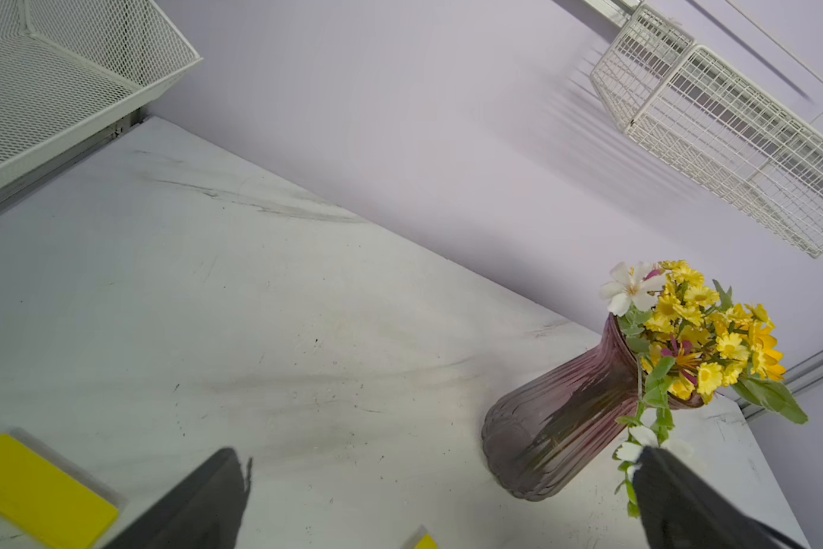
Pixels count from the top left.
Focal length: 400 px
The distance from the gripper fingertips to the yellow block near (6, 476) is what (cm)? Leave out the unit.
33.7
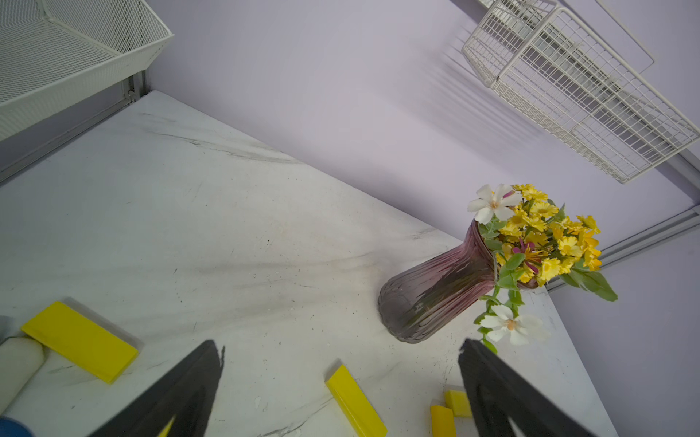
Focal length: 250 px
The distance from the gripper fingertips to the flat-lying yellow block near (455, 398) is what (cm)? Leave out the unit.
41.0
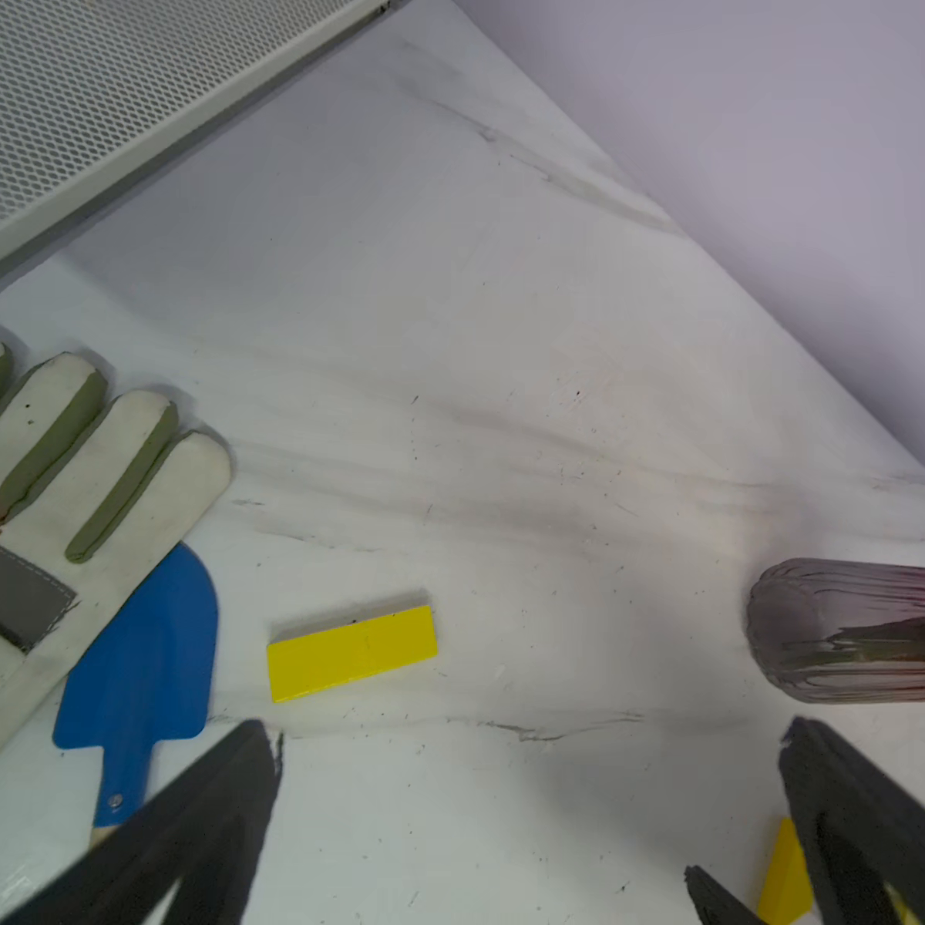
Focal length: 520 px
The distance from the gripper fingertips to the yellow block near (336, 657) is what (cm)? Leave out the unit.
24.0
